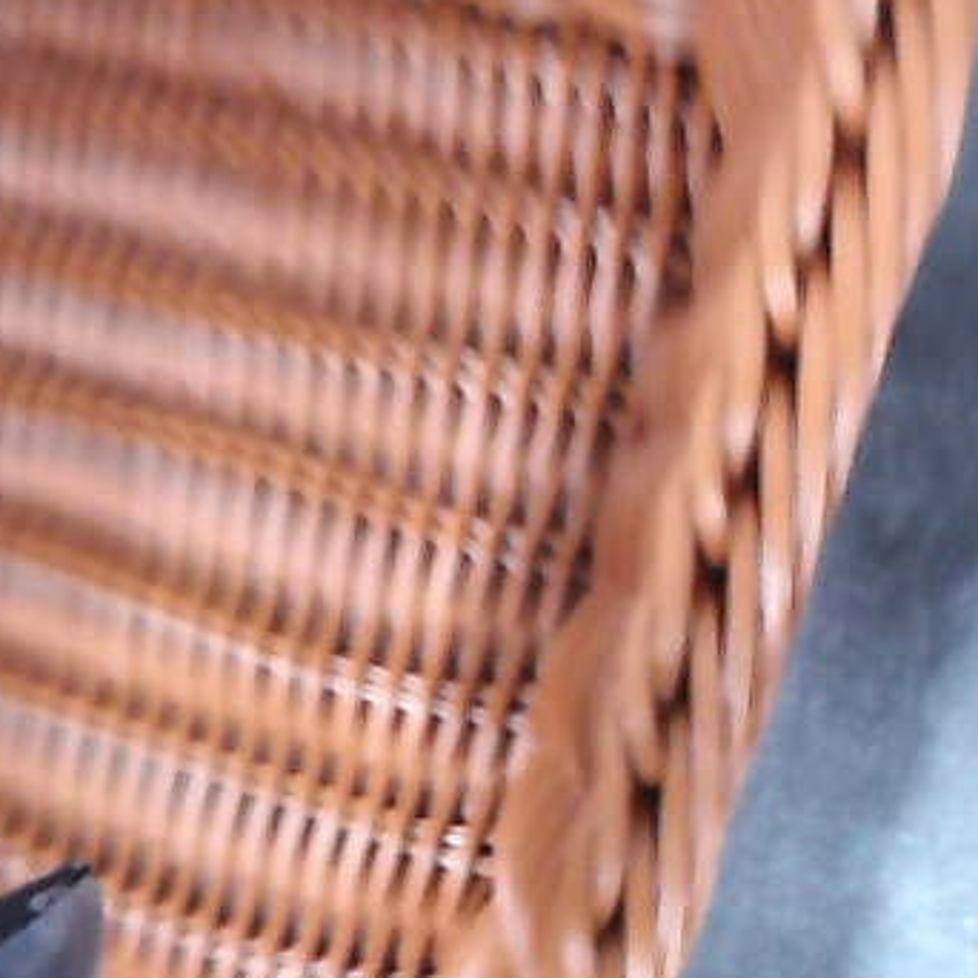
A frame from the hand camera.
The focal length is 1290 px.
The sideways correction needed to align the end effector with the woven brown basket at pixel <250, 427> is 4.8 cm to the left.
From the lens, the woven brown basket at pixel <250, 427> is about 19.0 cm away.
